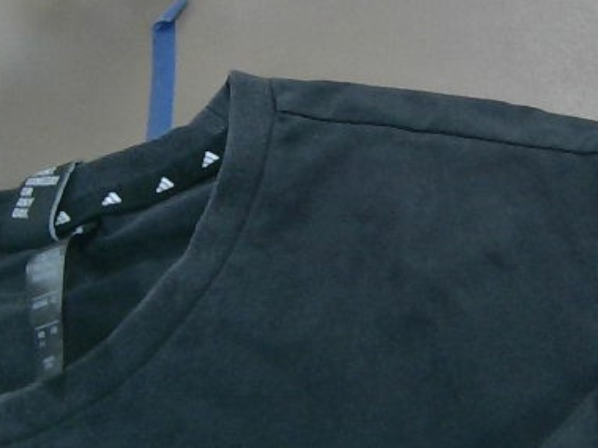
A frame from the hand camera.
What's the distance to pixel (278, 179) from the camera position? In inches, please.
10.2 in
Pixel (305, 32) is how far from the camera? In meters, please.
0.298 m
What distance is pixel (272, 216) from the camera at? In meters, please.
0.255 m
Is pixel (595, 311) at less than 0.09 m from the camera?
nope
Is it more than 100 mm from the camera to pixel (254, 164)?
yep
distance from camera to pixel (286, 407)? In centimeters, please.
22.7 cm
